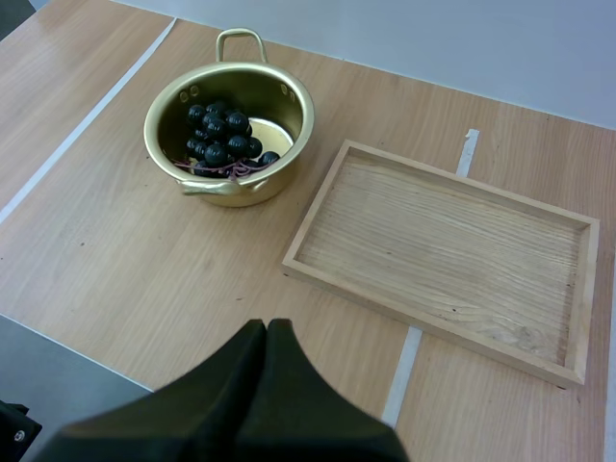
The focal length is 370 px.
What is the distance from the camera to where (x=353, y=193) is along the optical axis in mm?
391

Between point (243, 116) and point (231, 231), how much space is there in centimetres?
11.5

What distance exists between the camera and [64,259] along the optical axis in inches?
14.77

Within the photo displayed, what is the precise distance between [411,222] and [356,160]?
0.093 metres

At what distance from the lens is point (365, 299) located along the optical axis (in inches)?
13.10

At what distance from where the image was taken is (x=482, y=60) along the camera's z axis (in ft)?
1.391

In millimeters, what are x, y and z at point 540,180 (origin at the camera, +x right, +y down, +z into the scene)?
(248, -59, 402)

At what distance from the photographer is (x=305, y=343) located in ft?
1.085

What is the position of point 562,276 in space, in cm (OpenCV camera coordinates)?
(23.3, 3.9, 34.3)

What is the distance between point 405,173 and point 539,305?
0.586 ft

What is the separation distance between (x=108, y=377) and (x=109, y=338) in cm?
3.4

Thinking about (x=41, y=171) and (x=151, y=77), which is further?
(x=151, y=77)

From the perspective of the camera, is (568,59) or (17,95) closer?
(568,59)

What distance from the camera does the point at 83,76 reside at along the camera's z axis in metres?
0.502

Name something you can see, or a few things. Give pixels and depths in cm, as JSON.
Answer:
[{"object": "shallow rectangular wooden tray", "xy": [443, 242], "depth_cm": 36.3}]

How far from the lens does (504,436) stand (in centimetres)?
29.3

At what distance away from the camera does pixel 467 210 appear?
378mm

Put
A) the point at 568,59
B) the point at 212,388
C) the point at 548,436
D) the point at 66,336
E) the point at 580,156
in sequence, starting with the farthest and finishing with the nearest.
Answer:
1. the point at 580,156
2. the point at 568,59
3. the point at 66,336
4. the point at 548,436
5. the point at 212,388
